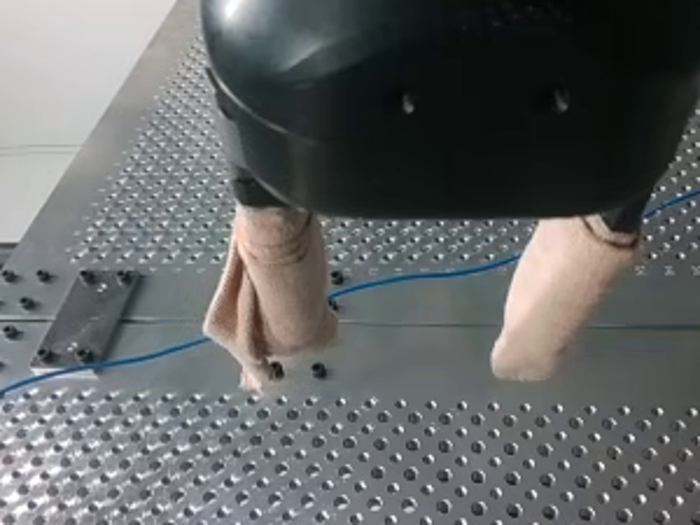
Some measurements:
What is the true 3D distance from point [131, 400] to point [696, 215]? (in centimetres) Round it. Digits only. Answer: 45
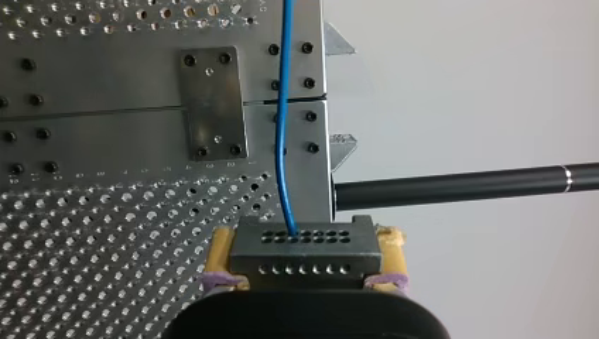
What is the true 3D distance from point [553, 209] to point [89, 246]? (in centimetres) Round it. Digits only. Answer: 48
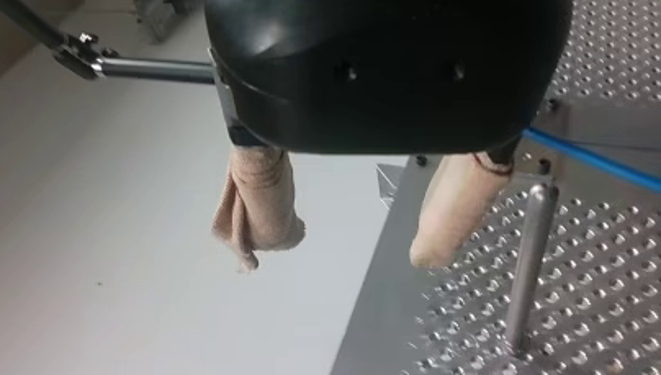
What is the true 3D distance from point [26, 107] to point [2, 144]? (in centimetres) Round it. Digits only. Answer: 23
